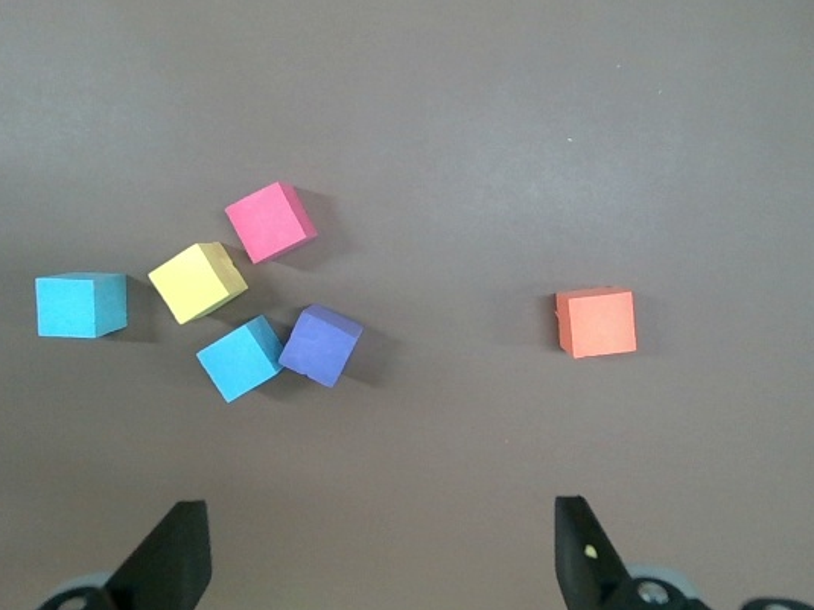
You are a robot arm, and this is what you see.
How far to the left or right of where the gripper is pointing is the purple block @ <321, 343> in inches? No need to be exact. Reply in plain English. The left/right gap between the gripper fingers and the purple block @ <321, 343> measures 3 inches to the left.
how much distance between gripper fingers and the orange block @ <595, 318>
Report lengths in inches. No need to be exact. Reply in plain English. The distance separating the orange block @ <595, 318> from the fingertips is 17 inches.
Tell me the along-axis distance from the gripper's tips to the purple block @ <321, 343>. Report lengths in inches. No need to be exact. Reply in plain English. Ignoring sideways offset, the purple block @ <321, 343> is ahead of the fingertips along the tool axis by 16 inches.
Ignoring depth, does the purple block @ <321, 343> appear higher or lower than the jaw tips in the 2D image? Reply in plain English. The purple block @ <321, 343> is higher in the 2D image.
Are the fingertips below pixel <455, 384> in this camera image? Yes.
